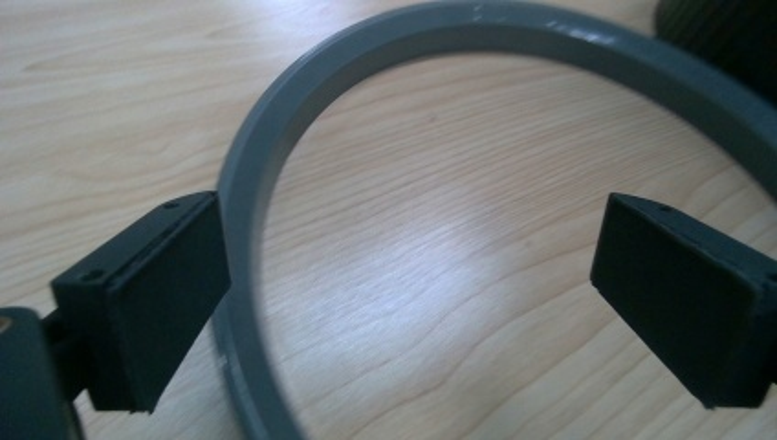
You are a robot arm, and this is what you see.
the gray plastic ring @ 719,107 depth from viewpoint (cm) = 19.0
